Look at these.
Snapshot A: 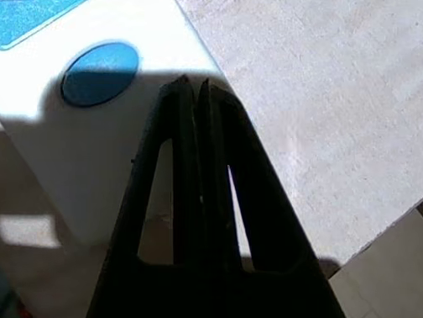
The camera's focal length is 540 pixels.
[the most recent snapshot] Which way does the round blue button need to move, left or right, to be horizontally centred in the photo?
Right
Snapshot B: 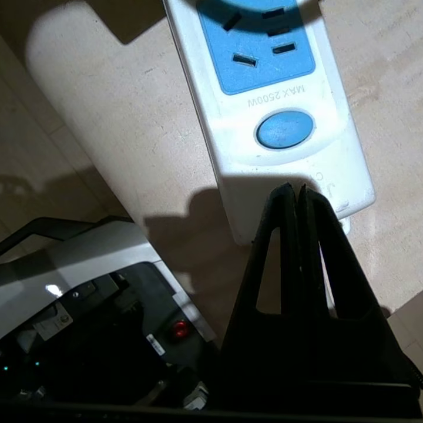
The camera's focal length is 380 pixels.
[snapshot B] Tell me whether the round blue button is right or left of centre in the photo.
Right
